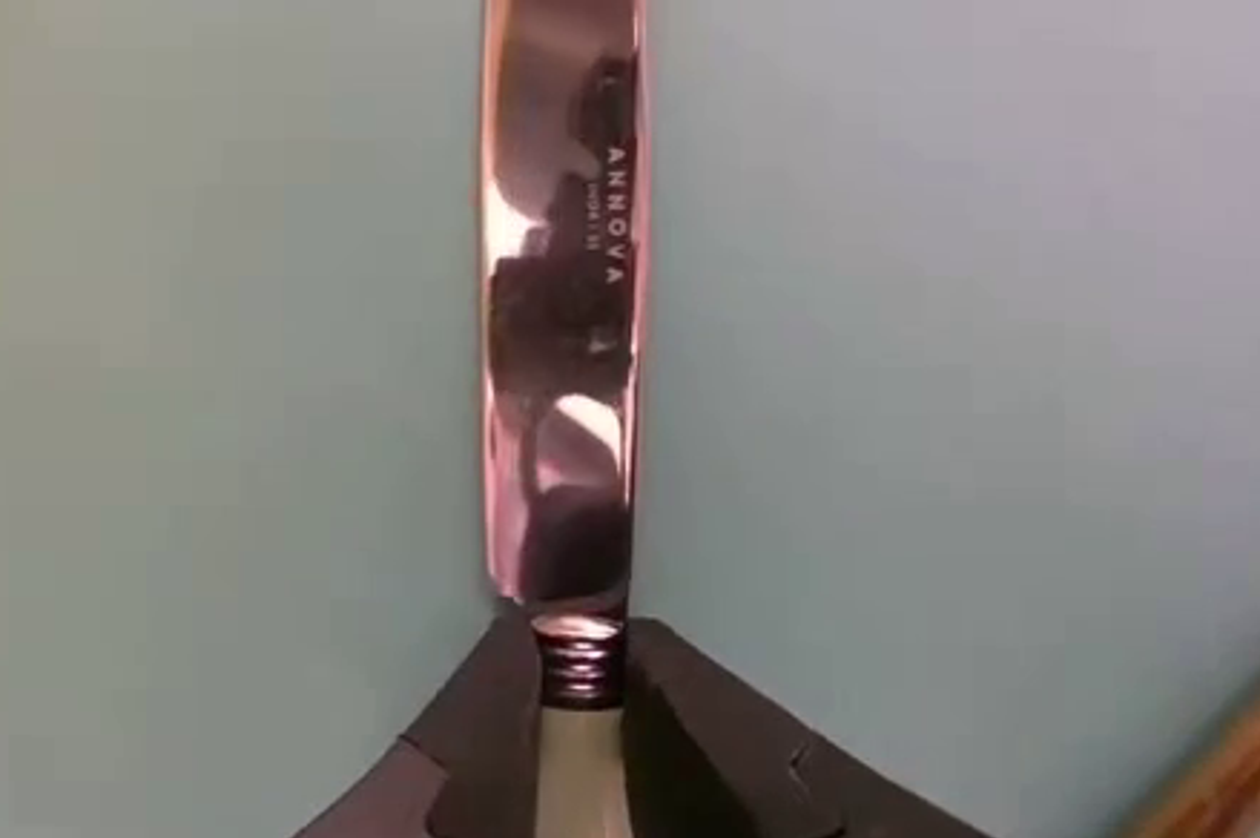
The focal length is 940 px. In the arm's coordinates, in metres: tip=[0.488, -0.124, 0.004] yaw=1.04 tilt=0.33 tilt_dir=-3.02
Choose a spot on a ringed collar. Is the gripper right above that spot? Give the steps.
Ringed collar: pixel (584, 667)
Where the gripper would land: (599, 667)
Error right in the image ≈ -0.002 m
Error up in the image ≈ 0.001 m
Image right, in the arm's axes = (cos(yaw), sin(yaw)) = (cos(1.04), sin(1.04)) = (0.506, 0.862)
Image up, in the arm's axes = (-sin(yaw), cos(yaw)) = (-0.862, 0.506)
Move = error right · image right + error up · image up = -0.002 · (0.506, 0.862) + 0.001 · (-0.862, 0.506) = (-0.002, -0.001) m
Target = tip + move = (0.488, -0.124) + (-0.002, -0.001) = (0.486, -0.125) m
Distance to move = √((-0.002)² + (-0.001)²) = 0.002 m
Lined up (within 0.02 m)? 0.002 < 0.02, so yes
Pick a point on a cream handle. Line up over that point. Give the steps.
Cream handle: pixel (581, 833)
Where the gripper would land: (599, 667)
Error right in the image ≈ -0.002 m
Error up in the image ≈ -0.019 m
Image right, in the arm's axes = (cos(yaw), sin(yaw)) = (cos(1.04), sin(1.04)) = (0.506, 0.862)
Image up, in the arm's axes = (-sin(yaw), cos(yaw)) = (-0.862, 0.506)
Move = error right · image right + error up · image up = -0.002 · (0.506, 0.862) + (-0.019) · (-0.862, 0.506) = (0.015, -0.011) m
Target = tip + move = (0.488, -0.124) + (0.015, -0.011) = (0.503, -0.135) m
Distance to move = √(0.015² + (-0.011)²) = 0.019 m
Lined up to begin with (within 0.02 m)? 0.019 < 0.02, so yes
